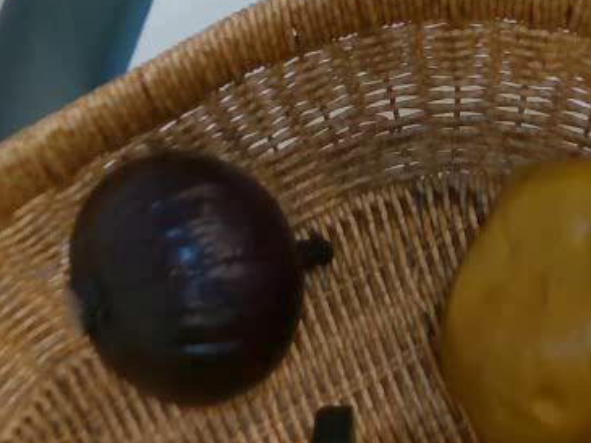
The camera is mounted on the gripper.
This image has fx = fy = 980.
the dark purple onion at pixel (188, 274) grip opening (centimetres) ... 8
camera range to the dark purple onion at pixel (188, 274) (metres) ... 0.28
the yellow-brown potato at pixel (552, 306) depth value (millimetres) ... 279
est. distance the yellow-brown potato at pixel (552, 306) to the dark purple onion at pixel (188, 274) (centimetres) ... 11
